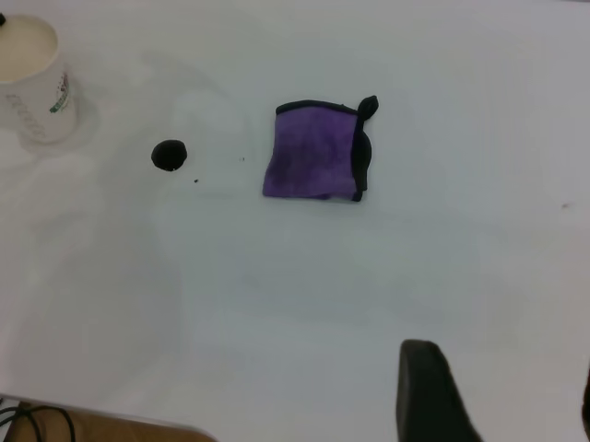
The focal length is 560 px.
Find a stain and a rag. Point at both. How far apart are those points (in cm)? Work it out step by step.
Stain: at (169, 155), depth ≈ 61.0 cm
Rag: at (313, 165), depth ≈ 57.8 cm
Offset across the image ≈ 15.7 cm
Depth offset = 61.0 - 57.8 = 3.2 cm
Straight-line distance = √(offset across the image² + depth offset²) = √(15.7² + 3.2²) = 16.0 cm
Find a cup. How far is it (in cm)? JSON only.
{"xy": [33, 87], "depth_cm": 53.6}
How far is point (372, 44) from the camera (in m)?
0.683
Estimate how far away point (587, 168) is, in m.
0.574
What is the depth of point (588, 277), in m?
0.512
